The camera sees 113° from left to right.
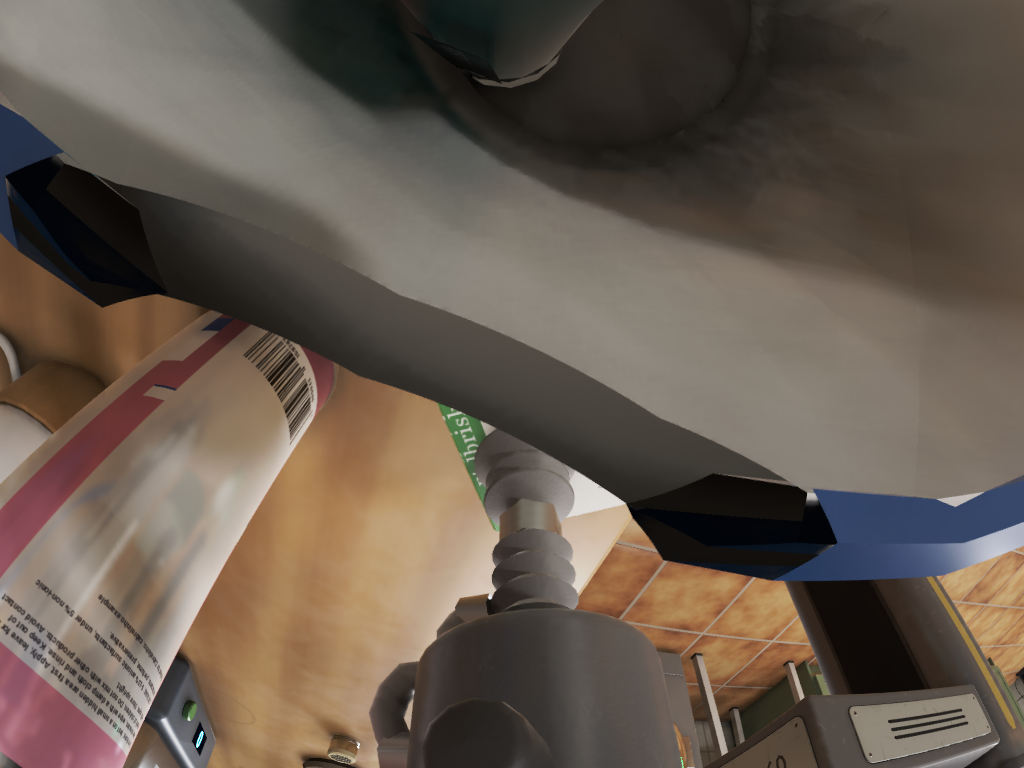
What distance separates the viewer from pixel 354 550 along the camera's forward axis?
230mm

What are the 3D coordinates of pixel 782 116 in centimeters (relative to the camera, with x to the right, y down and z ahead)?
(6.7, -6.6, 10.4)

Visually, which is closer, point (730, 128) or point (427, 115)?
point (427, 115)

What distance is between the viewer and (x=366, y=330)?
0.86 inches

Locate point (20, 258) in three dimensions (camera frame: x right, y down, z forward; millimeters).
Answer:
(-233, -60, 162)

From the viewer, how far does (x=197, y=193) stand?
0.052 feet

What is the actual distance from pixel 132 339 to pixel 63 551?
0.153 metres

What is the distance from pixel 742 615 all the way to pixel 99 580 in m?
1.930

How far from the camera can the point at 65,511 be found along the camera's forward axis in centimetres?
6.8

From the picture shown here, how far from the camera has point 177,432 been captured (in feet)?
0.327

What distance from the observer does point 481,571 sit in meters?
0.232

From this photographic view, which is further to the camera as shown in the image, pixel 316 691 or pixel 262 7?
pixel 316 691

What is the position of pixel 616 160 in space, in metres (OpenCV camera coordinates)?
(0.031, -0.066, 0.140)

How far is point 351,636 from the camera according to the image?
0.873ft

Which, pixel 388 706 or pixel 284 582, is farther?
pixel 284 582

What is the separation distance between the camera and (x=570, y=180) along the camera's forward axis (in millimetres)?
92

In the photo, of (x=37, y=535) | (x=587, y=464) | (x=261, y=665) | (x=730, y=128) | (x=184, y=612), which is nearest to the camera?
(x=587, y=464)

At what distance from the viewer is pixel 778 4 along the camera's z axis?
11.0 cm

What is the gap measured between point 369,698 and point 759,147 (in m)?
0.374

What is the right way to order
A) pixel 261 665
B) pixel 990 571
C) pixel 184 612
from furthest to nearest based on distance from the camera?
pixel 990 571 → pixel 261 665 → pixel 184 612

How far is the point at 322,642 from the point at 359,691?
6.1 centimetres

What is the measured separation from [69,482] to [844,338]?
0.387ft

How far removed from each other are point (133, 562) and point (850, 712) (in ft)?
1.426
